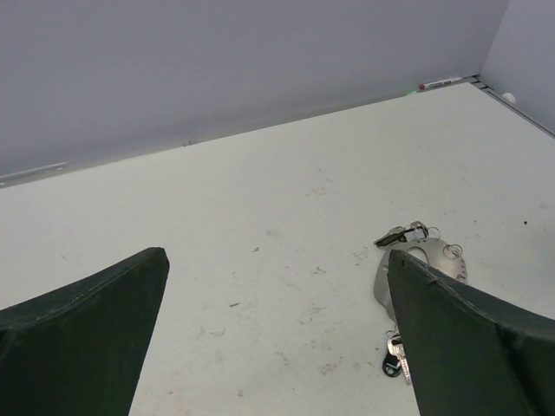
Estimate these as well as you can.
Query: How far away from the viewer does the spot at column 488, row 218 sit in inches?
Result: 23.1 inches
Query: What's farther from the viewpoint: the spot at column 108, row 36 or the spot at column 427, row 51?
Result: the spot at column 427, row 51
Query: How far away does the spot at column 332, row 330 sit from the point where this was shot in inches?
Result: 18.1 inches
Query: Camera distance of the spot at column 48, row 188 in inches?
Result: 25.2 inches
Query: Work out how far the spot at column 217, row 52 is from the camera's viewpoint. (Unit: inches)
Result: 26.1 inches
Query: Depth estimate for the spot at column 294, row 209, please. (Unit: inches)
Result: 23.8 inches
